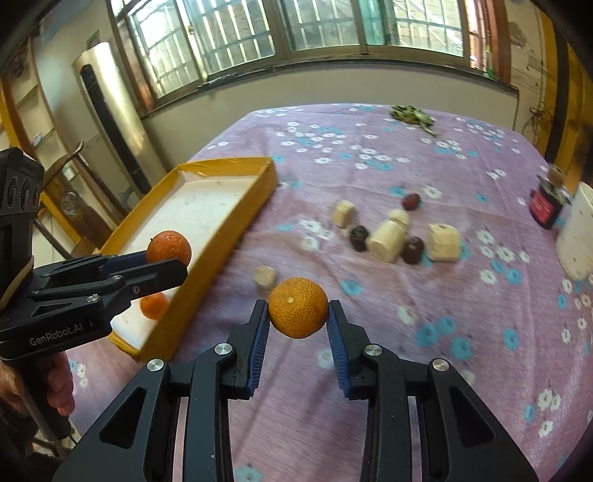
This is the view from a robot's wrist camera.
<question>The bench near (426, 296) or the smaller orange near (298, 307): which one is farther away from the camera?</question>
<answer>The bench.</answer>
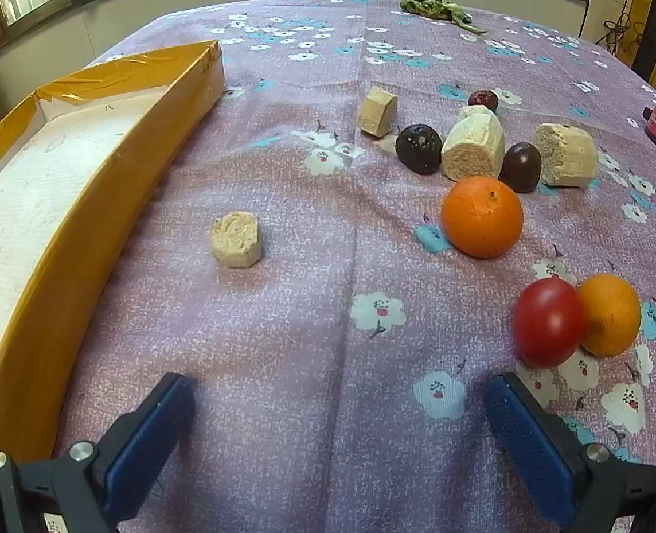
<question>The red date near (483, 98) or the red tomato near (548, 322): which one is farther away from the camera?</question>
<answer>The red date.</answer>
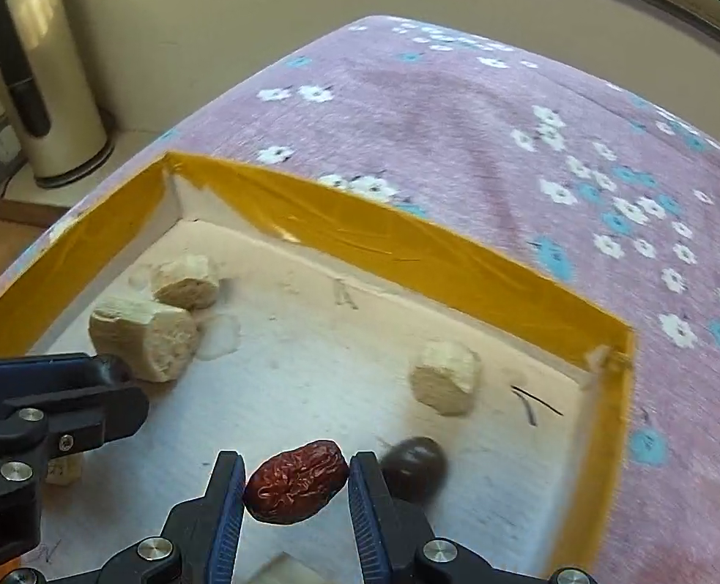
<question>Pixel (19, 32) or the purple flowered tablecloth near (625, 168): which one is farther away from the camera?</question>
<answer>Pixel (19, 32).</answer>
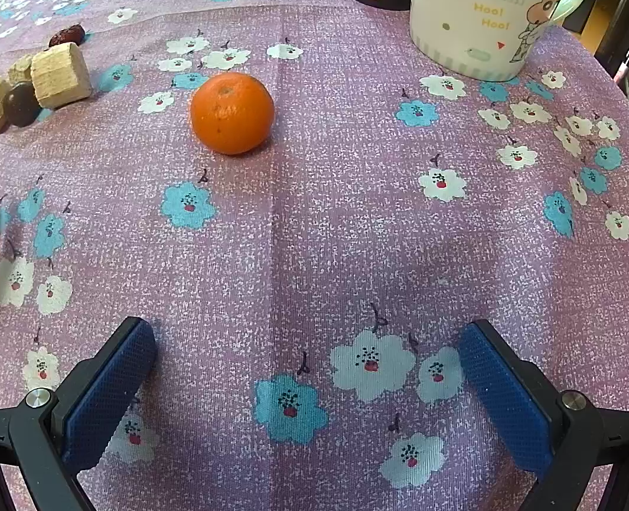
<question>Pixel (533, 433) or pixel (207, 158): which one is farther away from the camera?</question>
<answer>Pixel (207, 158).</answer>
